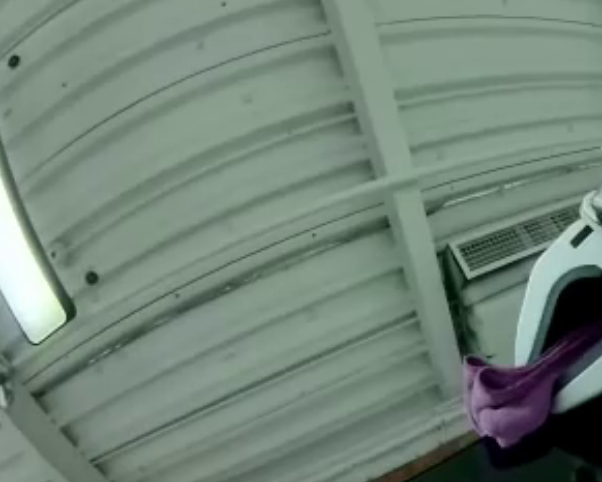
<question>Which has the larger depth value, the spot at pixel 247,195 or the spot at pixel 408,241?</question>
<answer>the spot at pixel 247,195</answer>
<question>Which has the larger depth value, the spot at pixel 425,131 or the spot at pixel 532,348?</question>
<answer>the spot at pixel 425,131</answer>
<question>The spot at pixel 373,201 is how far from the camera?</question>
<answer>134 centimetres</answer>
<question>Depth reading at the spot at pixel 379,381?</question>
<answer>144 centimetres</answer>
<question>What is the distance between the camera and the spot at pixel 222,410?</question>
<answer>145 centimetres</answer>
